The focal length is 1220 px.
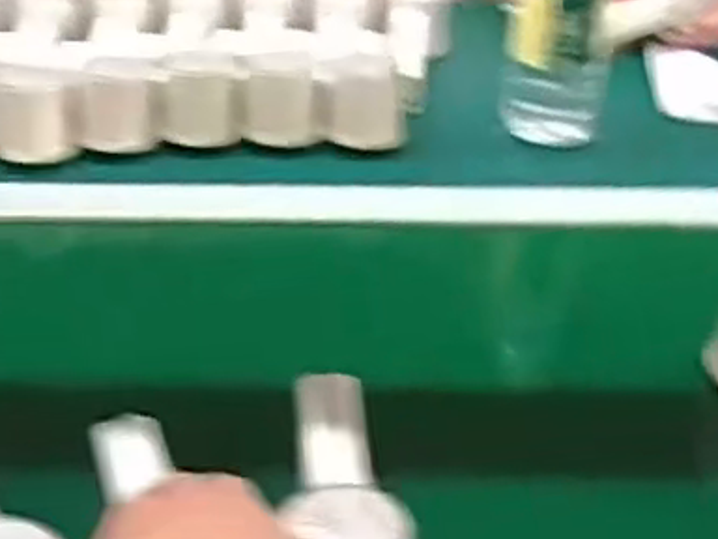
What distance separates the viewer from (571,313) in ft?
3.267

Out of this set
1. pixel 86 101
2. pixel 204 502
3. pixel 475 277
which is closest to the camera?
pixel 204 502

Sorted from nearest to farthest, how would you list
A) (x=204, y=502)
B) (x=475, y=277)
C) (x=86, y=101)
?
(x=204, y=502)
(x=86, y=101)
(x=475, y=277)

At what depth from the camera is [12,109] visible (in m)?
0.869

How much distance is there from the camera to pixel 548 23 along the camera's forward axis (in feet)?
2.858

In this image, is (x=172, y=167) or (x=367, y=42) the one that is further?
(x=367, y=42)

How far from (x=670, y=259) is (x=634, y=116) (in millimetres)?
114

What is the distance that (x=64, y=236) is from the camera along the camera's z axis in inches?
35.91

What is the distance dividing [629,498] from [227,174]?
0.383m

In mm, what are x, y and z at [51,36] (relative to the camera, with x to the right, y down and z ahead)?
(-245, -186, 968)

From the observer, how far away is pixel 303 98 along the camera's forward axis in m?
0.901

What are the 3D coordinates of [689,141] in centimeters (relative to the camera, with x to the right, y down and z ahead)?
(24.4, -9.5, 92.8)

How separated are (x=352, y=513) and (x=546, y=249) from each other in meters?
0.490

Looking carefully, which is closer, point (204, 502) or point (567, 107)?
point (204, 502)

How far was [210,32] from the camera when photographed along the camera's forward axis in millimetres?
993

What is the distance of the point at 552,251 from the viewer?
3.180 feet

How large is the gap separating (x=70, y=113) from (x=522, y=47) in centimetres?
32.9

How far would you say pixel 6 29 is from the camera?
98.5cm

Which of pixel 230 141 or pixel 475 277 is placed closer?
pixel 230 141

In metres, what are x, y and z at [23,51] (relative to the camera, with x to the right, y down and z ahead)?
(-0.262, -0.170, 0.946)

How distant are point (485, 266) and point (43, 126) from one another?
1.187 ft

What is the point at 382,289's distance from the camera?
3.315 ft

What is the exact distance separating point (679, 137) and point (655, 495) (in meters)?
0.327
